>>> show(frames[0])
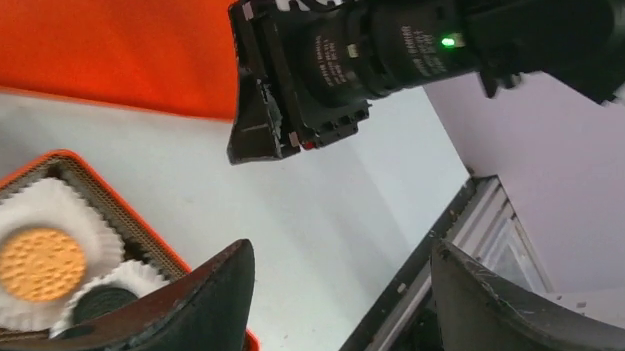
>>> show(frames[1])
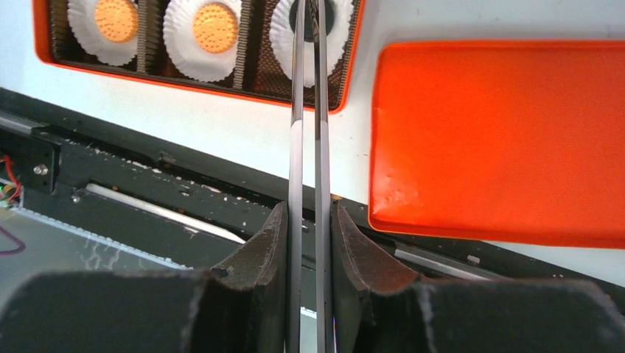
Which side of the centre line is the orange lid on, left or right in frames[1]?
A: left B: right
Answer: B
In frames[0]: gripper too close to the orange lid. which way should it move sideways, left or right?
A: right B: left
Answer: A
